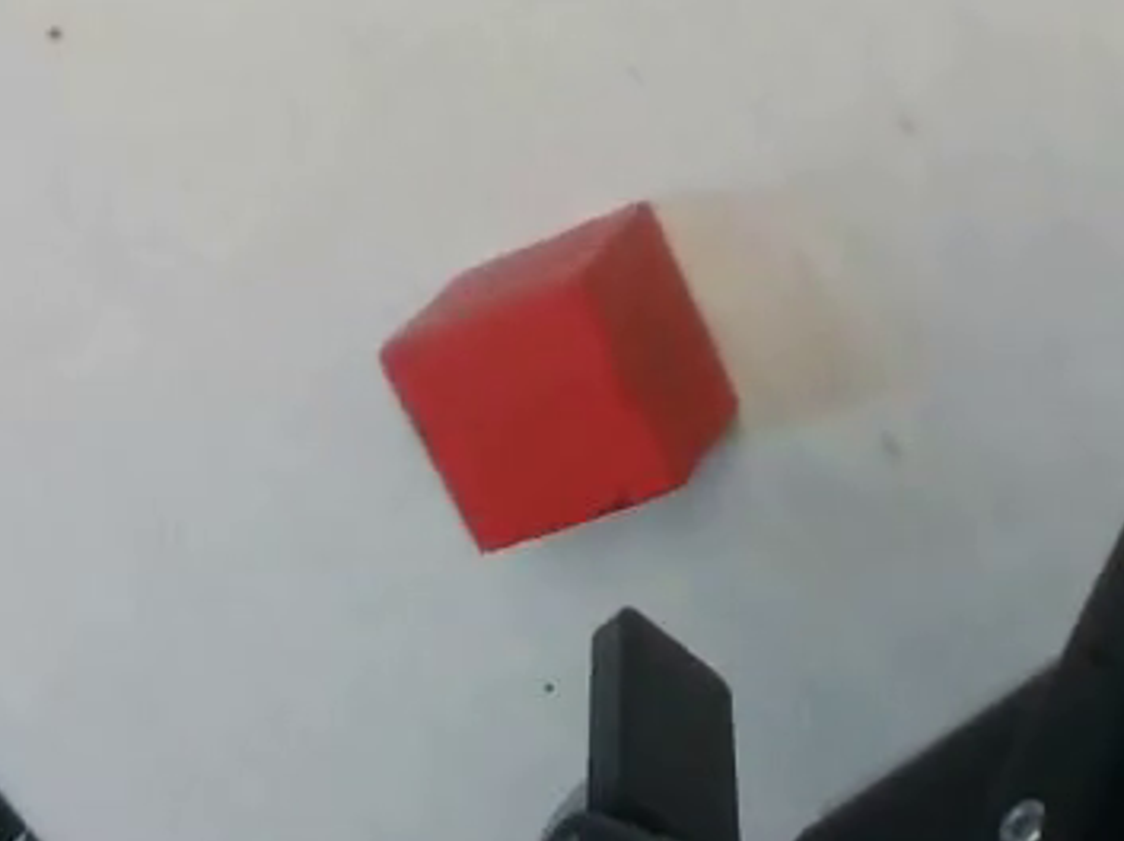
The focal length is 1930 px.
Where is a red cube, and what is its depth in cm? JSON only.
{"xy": [565, 387], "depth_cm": 38.3}
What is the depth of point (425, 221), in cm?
42.8
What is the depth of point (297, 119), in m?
0.424
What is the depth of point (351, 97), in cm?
41.8
